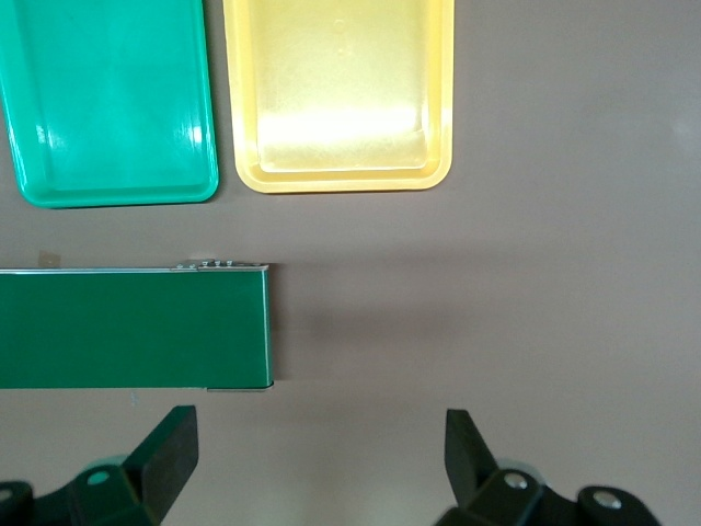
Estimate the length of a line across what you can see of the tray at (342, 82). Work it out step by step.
Real span: about 26.3 cm
Edge pixels: (231, 96), (451, 96)
Span in pixels = 451 - 231 = 220 px
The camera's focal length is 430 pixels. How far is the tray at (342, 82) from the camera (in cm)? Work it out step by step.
Depth = focal length * real span / span in pixels = 430 * 26.3 / 220 = 51.4 cm
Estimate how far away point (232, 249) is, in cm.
56.4
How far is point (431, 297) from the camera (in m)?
0.575
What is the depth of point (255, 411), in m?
0.609
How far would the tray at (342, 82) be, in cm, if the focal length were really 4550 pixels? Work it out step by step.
Depth = focal length * real span / span in pixels = 4550 * 26.3 / 220 = 543.9 cm
